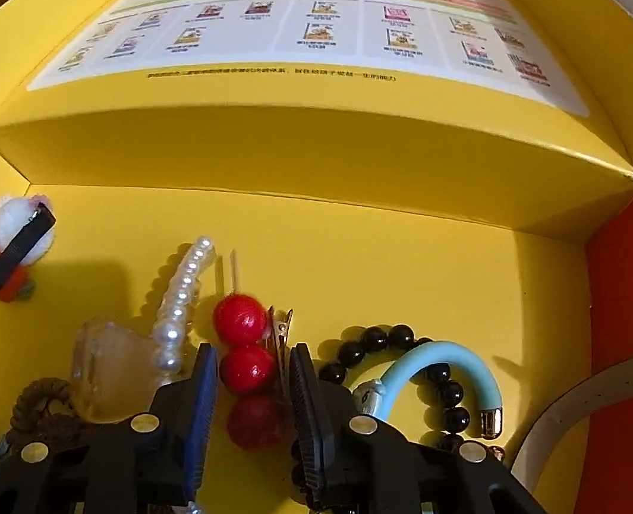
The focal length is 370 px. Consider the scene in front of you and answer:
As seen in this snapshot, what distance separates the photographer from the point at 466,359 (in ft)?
0.379

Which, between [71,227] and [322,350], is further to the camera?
[71,227]

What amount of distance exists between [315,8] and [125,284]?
0.165 meters

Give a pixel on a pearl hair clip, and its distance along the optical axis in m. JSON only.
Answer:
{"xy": [178, 298], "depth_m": 0.122}

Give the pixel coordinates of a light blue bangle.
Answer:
(468, 362)

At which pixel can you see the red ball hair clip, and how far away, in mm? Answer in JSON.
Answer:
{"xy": [249, 366], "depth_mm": 116}

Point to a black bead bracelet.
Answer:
(383, 343)

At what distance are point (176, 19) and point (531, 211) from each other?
200mm

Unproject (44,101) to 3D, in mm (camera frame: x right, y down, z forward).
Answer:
(-128, -79, 132)

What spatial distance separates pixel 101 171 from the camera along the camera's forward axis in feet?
0.520

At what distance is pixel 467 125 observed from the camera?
0.366ft

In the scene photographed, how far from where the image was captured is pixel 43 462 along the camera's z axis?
0.171ft

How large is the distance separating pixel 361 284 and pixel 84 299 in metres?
0.124

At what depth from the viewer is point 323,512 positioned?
107 millimetres

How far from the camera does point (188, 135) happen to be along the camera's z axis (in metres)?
0.133

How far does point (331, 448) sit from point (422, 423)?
0.196 feet

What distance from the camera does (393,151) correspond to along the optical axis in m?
0.128

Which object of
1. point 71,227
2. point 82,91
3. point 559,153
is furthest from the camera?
point 71,227

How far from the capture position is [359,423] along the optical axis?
0.267ft

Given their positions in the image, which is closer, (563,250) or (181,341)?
(181,341)

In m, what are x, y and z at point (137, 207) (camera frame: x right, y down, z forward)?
(-0.087, -0.025, 0.164)
